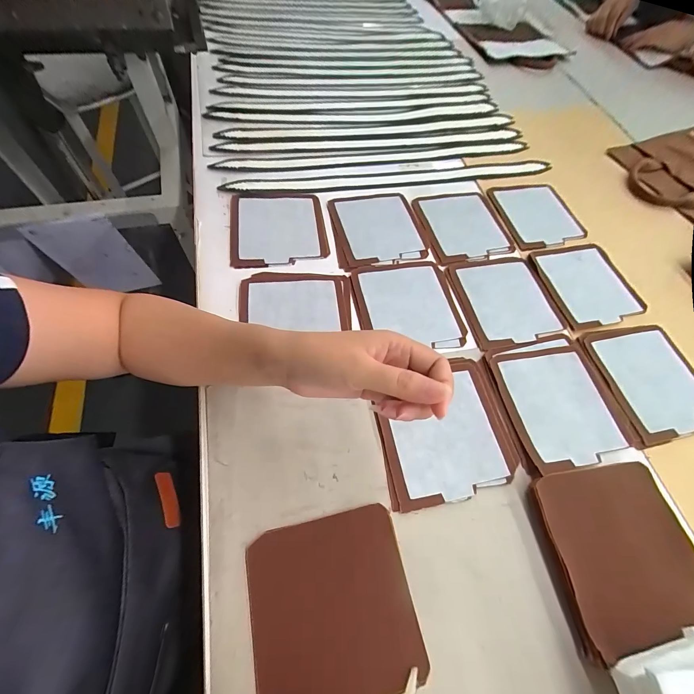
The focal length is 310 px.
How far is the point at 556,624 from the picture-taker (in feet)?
0.859

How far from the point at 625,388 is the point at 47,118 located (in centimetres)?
99.9

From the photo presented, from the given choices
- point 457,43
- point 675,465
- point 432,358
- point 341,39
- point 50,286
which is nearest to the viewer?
point 432,358

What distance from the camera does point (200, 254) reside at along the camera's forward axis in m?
0.405

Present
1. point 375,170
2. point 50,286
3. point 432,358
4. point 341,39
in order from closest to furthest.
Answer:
point 432,358, point 50,286, point 375,170, point 341,39

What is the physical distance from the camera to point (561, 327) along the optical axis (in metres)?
0.400

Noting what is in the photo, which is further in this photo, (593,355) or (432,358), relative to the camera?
(593,355)

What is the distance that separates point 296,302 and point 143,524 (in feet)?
0.970

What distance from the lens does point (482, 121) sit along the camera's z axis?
582 millimetres

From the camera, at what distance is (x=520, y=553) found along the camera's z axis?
11.26 inches

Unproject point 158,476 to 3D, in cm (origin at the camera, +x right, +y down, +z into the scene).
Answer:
(-22.5, 15.5, 37.5)

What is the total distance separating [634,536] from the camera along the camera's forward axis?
0.291 metres

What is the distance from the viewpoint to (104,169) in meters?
0.917

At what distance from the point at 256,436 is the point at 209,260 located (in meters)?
0.232

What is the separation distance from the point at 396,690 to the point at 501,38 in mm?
1043

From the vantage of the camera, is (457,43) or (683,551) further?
(457,43)

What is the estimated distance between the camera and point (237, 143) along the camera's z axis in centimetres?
49.7

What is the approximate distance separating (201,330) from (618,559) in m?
0.432

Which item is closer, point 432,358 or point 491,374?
point 432,358

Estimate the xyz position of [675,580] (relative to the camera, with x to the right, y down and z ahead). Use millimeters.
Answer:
(287, 205, 275)

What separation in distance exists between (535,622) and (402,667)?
11.8 centimetres

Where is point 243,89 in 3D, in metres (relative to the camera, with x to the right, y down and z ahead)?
(-0.179, -0.444, 0.543)

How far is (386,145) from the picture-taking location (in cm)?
53.2
